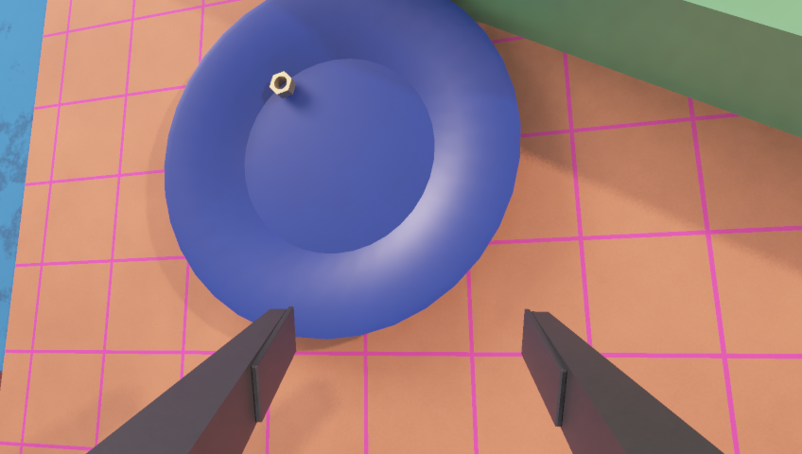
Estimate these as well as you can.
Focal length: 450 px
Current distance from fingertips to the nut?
143 millimetres
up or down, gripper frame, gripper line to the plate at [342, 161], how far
up 36 millimetres
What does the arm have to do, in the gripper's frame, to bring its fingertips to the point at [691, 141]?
right 107 millimetres, up 46 millimetres, forward 66 millimetres
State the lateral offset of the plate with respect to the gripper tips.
left 29 millimetres
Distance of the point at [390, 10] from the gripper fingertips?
144 millimetres
